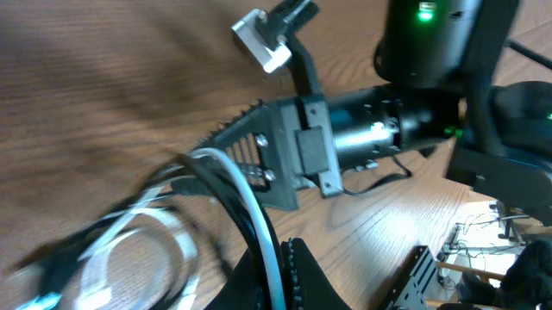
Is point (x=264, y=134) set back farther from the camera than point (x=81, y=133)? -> no
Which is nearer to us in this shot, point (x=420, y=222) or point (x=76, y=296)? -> point (x=76, y=296)
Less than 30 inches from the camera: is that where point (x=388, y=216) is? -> yes
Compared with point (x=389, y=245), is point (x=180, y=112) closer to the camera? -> yes
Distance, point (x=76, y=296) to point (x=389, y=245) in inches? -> 20.0 inches
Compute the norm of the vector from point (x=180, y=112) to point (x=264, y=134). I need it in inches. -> 8.9 inches
